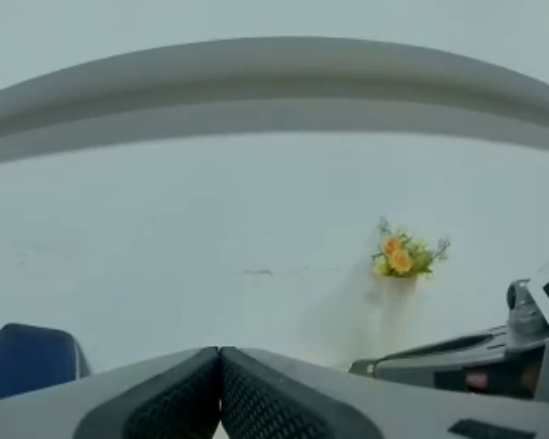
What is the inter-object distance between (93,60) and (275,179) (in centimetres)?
53.9

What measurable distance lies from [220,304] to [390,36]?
77.3 cm

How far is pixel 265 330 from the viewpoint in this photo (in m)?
0.63

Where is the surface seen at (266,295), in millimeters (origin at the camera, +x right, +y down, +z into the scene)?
(-16, 190, 633)

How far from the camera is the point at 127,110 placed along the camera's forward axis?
0.63m

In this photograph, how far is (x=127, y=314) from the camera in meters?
0.59

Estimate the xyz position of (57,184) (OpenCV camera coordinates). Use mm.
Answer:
(-628, -110, 588)

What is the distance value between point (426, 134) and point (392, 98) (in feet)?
0.47

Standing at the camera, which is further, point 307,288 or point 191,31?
point 307,288

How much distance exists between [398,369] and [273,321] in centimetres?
48.3

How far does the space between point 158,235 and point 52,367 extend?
0.49 metres

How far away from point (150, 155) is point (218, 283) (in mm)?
389

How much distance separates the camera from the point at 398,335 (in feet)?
1.79

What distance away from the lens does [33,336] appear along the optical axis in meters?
0.52

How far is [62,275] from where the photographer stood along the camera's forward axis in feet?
1.87

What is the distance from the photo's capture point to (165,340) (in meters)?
0.59

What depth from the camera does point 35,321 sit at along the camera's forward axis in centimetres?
54.4

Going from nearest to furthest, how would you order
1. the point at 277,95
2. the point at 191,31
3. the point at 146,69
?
the point at 191,31 → the point at 146,69 → the point at 277,95

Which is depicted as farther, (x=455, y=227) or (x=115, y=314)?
(x=455, y=227)

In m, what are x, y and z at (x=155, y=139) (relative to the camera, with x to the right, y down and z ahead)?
(-0.316, -0.221, 0.632)

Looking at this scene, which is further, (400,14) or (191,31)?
(400,14)

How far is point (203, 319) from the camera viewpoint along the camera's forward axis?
24.00 inches

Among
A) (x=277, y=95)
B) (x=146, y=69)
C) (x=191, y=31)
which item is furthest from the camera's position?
(x=277, y=95)
